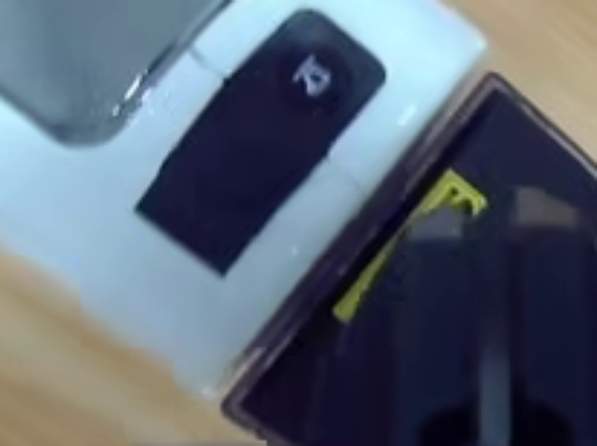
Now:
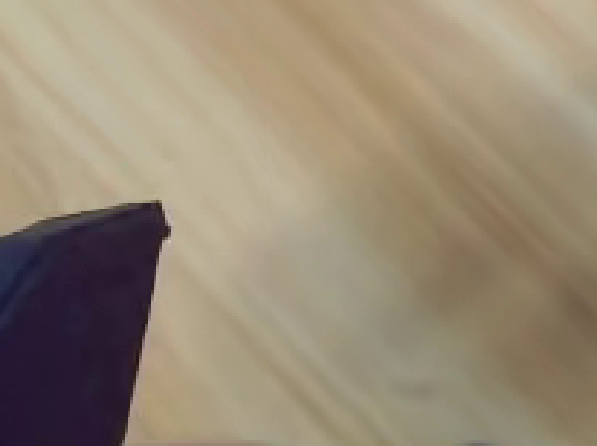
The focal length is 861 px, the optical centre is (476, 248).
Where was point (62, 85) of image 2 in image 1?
out of view
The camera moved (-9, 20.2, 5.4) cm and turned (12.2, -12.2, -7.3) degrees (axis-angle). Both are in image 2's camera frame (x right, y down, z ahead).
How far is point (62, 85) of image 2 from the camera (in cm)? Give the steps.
Match in image 1: out of view, so can't triangulate
Depth ≈ 29.4 cm
